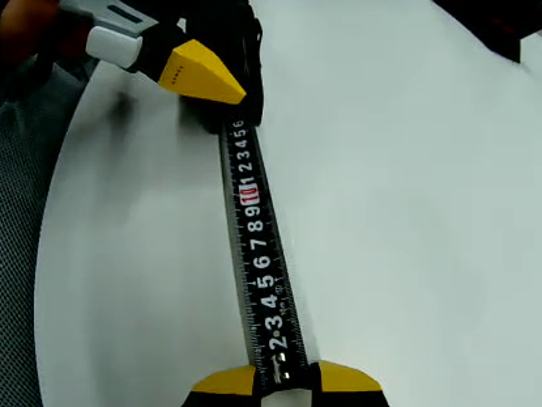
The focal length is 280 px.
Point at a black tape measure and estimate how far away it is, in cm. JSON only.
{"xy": [271, 316], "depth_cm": 11.4}
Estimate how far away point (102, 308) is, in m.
0.13
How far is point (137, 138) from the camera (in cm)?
18.6
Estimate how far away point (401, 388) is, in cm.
11.3
